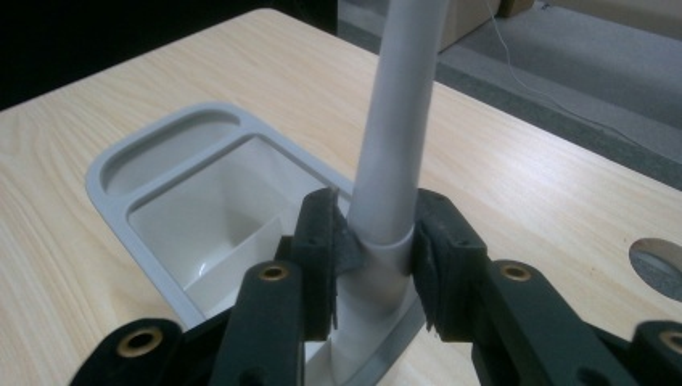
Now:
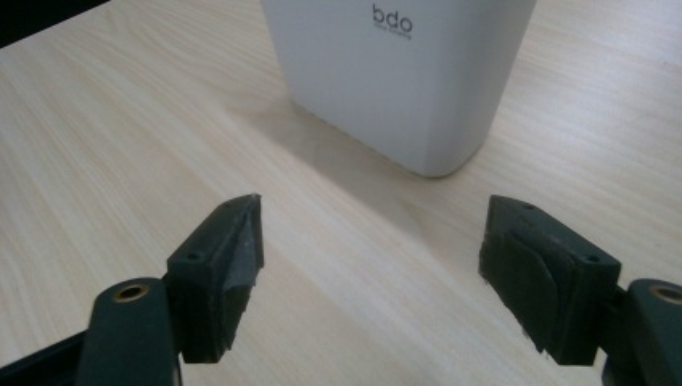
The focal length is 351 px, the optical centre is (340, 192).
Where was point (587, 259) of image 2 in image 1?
on the gripper
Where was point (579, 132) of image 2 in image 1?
hidden
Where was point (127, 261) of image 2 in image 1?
out of view
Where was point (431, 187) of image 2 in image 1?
out of view
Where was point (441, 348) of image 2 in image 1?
out of view
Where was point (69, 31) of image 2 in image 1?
out of view
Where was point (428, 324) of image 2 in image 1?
out of view
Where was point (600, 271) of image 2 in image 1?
on the gripper
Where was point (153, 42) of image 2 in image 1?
[55, 173]
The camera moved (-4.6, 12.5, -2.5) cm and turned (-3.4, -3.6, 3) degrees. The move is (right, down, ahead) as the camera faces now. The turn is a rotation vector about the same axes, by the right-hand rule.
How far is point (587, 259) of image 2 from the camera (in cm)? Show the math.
Match in image 1: it moves with the camera, so can't triangulate
Estimated depth ≈ 6.7 cm
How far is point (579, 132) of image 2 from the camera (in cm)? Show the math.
Match in image 1: hidden, so can't triangulate
Estimated depth ≈ 22.6 cm
